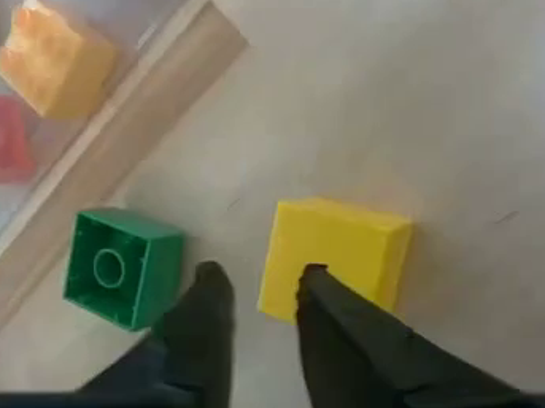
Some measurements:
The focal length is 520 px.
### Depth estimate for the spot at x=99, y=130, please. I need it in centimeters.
approximately 19.0 cm

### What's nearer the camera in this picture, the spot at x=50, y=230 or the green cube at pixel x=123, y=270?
the green cube at pixel x=123, y=270

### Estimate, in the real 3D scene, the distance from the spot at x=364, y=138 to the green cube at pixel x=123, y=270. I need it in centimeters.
approximately 8.5 cm

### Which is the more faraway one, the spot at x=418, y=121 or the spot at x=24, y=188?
the spot at x=24, y=188

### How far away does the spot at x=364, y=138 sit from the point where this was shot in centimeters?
approximately 15.2 cm

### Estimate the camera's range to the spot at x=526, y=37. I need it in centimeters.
approximately 13.4 cm

